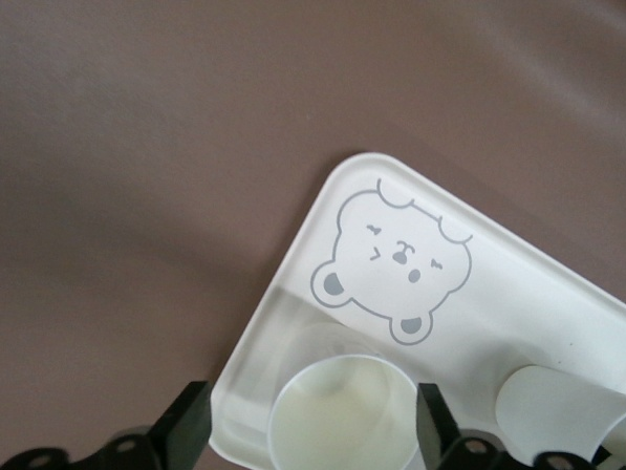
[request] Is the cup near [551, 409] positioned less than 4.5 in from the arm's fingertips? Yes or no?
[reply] No
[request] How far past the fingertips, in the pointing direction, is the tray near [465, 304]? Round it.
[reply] Approximately 5 in
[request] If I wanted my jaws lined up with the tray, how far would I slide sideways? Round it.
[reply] 4 in to the right
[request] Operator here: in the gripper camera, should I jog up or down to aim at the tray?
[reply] Up
